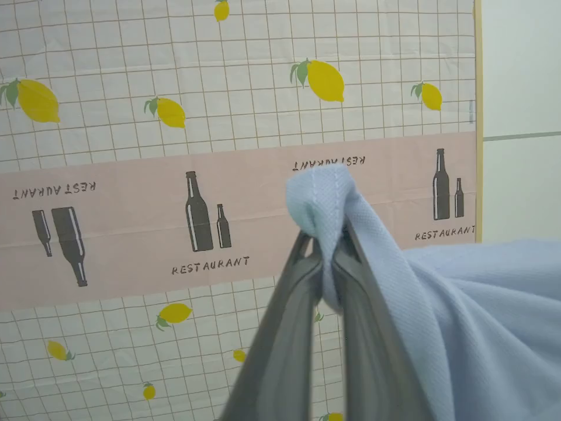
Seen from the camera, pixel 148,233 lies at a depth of sixty-one centimetres.
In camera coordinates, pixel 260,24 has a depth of fifty-four centimetres.
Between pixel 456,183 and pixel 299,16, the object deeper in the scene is pixel 456,183.
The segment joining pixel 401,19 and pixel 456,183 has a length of thirty-eight centimetres.
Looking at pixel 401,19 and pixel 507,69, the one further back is pixel 507,69.
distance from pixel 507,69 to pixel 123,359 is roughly one hundred twenty-three centimetres
